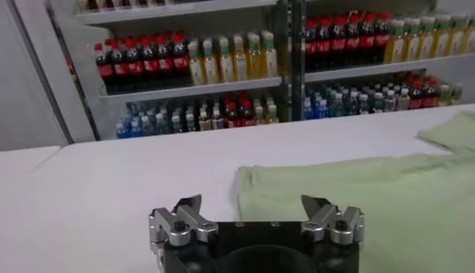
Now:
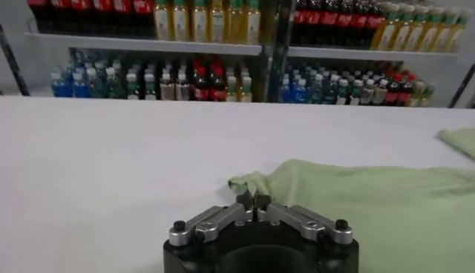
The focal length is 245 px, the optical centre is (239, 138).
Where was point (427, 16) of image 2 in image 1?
[436, 25]
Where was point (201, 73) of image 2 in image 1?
[232, 107]
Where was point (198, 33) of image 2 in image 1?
[226, 75]
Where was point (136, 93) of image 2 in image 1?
[180, 131]
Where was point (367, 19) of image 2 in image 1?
[375, 38]
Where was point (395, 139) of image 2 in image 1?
[382, 136]
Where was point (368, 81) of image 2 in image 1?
[388, 92]
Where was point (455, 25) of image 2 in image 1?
[467, 28]
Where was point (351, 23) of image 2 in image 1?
[360, 44]
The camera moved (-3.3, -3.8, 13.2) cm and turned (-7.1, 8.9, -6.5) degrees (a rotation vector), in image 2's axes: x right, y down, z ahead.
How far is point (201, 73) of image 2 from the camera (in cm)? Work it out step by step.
Same point in image 1: (232, 107)
Lens distortion: small
Without the rotation = (232, 107) rotated by (7.1, -8.9, 6.5) degrees = (198, 72)
Parallax in x = 198 − 201 = -3 px, too small to triangulate
Depth by eye ≈ 107.7 cm
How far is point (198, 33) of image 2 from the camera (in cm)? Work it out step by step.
Same point in image 1: (226, 75)
Lens distortion: small
Without the rotation = (226, 75) rotated by (7.1, -8.9, 6.5) degrees = (195, 36)
Parallax in x = 195 − 198 = -3 px, too small to triangulate
Depth by eye ≈ 99.3 cm
